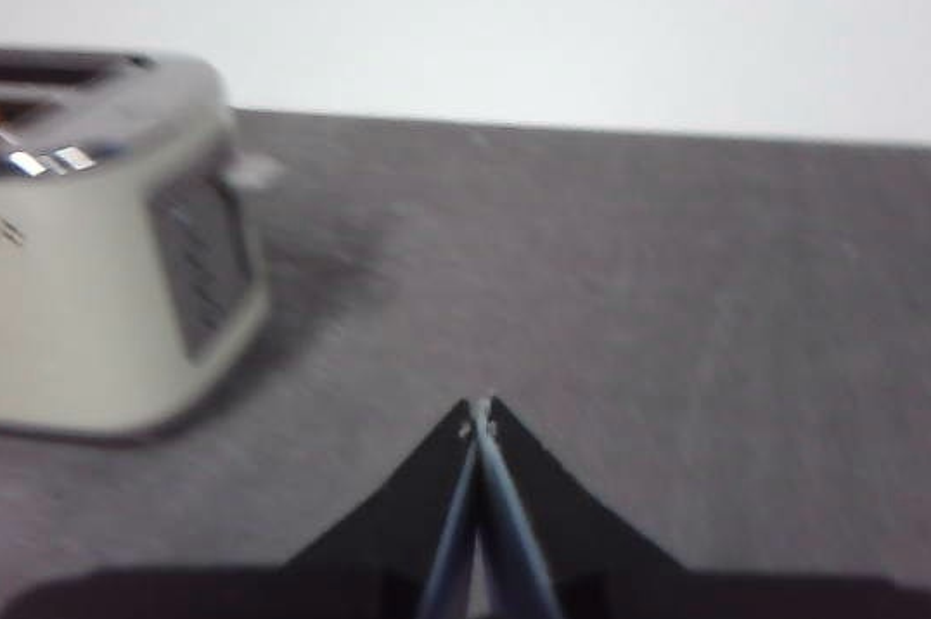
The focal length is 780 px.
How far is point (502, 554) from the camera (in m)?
0.10
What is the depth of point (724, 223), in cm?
61.7
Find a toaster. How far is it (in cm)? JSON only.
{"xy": [77, 274], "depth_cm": 36.0}
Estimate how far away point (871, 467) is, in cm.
40.5
